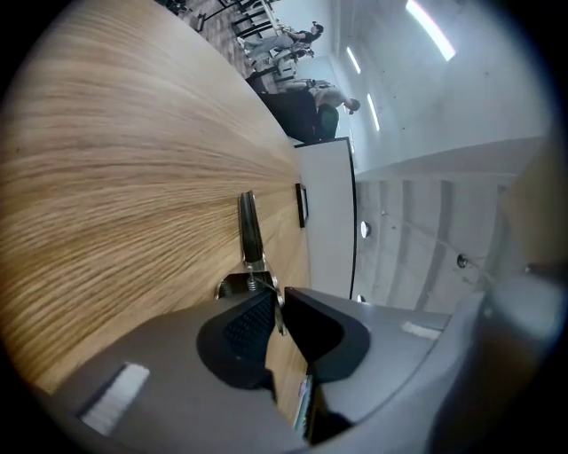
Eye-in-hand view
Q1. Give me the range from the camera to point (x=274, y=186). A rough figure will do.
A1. About 233 mm.

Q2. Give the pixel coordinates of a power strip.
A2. This photo doesn't show any power strip.

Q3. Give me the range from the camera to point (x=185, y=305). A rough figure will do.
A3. About 61 mm.

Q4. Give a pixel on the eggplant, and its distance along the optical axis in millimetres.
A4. I can't tell, because I don't see any eggplant.

